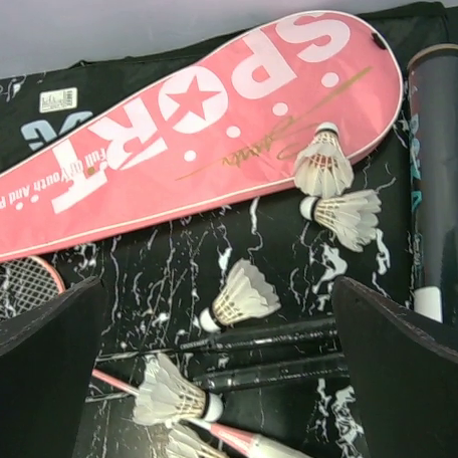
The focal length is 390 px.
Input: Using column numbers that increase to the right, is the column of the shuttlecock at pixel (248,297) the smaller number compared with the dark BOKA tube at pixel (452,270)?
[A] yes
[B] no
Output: A
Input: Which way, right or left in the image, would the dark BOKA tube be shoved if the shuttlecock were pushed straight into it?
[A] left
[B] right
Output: B
